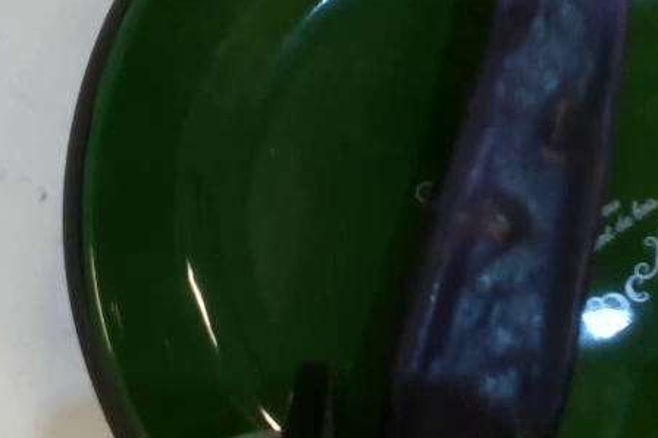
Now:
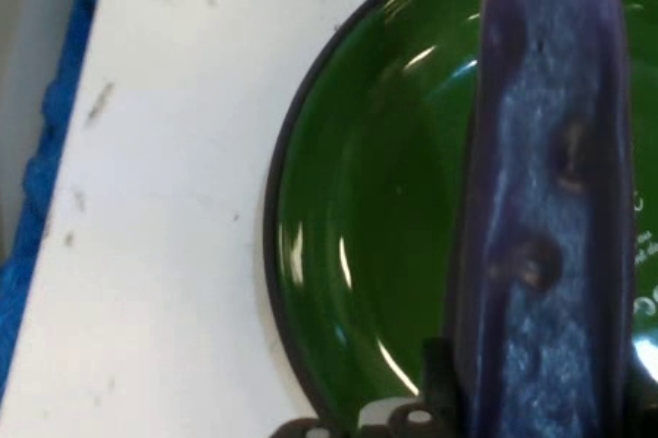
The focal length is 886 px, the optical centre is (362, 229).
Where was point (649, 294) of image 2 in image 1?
[620, 288]
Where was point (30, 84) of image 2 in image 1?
out of view
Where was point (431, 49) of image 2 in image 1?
out of view
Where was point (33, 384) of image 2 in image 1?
out of view
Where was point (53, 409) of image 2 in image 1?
out of view
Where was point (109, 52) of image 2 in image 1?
out of view
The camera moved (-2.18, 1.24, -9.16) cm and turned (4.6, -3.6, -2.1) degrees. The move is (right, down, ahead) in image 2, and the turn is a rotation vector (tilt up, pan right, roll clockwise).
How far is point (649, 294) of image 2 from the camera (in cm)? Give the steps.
In image 1: (620, 288)
Lens distortion: small
Without the rotation = (620, 288) rotated by (-4.6, 3.6, 2.1) degrees = (681, 373)
Disparity in y = 373 − 294 = 79 px
Pixels from centre = 373 − 229 = 144 px
Depth = (focal length × move down − pixels from centre × move ahead) / disparity = (886 × 1.24 − 144 × (-9.16)) / 79 = (1098.64 − (-1319.04)) / 79 = 2417.68 / 79 = 30.6 cm
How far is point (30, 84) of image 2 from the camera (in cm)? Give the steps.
In image 1: out of view, so can't triangulate
Depth by eye ≈ 68.4 cm
